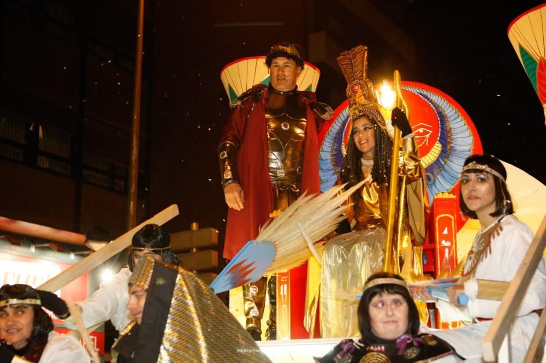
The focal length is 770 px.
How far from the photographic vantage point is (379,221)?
5.80 m

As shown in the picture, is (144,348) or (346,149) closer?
(144,348)

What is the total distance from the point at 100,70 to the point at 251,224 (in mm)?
10081

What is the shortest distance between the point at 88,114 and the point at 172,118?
1903 millimetres

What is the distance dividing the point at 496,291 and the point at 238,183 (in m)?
3.30

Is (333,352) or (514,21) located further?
(514,21)

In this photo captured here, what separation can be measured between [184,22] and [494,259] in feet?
35.1

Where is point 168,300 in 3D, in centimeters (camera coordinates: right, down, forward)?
(-37, 42, 274)

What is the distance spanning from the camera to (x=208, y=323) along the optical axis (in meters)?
2.75

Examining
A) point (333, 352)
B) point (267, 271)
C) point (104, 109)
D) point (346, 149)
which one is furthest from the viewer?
point (104, 109)

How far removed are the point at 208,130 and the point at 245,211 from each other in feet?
23.5

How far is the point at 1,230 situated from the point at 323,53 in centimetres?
718

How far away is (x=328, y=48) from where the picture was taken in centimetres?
1555

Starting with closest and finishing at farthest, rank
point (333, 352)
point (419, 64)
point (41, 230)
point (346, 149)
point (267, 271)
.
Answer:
point (333, 352), point (267, 271), point (346, 149), point (41, 230), point (419, 64)

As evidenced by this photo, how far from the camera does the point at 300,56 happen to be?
6551 mm

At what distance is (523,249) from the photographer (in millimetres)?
3607

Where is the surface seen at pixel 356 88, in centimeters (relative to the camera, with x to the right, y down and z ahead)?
(65, -73, 608)

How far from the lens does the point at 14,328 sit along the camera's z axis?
388cm

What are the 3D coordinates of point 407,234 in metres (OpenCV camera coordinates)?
(0.98, 0.39, 5.68)

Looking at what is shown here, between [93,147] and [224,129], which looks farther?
[93,147]

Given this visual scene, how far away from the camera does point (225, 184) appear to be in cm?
642

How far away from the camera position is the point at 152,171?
15.3m

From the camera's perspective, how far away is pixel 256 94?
261 inches
